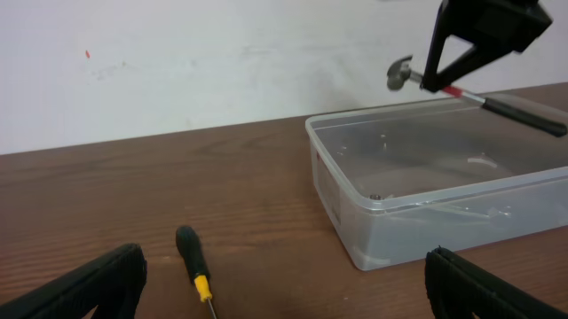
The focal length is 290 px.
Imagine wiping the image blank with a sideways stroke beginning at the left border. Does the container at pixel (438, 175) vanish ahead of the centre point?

no

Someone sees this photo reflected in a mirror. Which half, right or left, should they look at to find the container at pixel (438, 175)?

left

